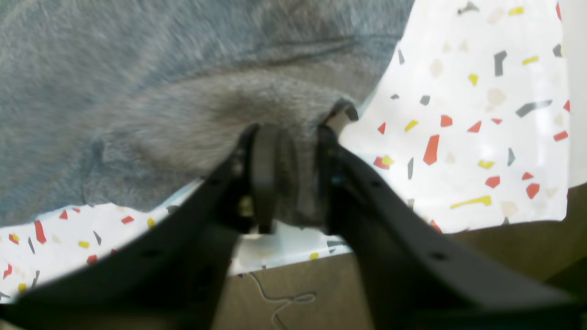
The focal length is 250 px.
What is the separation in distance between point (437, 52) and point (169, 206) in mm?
196

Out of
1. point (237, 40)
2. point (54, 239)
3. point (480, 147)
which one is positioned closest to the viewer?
point (237, 40)

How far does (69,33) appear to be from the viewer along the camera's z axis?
0.136 m

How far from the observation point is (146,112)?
5.65 inches

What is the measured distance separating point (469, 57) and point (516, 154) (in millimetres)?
74

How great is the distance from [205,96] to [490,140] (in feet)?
0.605

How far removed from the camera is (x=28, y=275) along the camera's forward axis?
0.675ft

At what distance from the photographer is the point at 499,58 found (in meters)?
0.154

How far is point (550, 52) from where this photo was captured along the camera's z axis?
5.97 inches

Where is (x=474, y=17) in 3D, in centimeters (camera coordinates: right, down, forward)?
(10.9, -8.9, 14.9)

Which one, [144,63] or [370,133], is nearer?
[144,63]

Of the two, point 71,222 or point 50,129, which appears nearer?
point 50,129

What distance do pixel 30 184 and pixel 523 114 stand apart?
1.063ft

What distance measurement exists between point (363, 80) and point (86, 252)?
24.4 centimetres

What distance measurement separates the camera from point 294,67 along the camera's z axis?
13.9cm

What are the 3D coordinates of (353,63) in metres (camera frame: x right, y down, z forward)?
(0.033, -0.056, 0.138)

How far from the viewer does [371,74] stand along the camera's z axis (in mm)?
146

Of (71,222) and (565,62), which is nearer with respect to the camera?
(565,62)

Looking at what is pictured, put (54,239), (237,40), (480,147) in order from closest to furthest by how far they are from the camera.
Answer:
(237,40), (480,147), (54,239)

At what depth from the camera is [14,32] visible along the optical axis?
136mm

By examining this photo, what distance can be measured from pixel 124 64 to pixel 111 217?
0.118m

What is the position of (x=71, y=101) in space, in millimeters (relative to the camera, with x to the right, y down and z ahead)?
(-132, -38, 148)

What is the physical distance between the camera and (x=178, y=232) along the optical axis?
0.066 metres
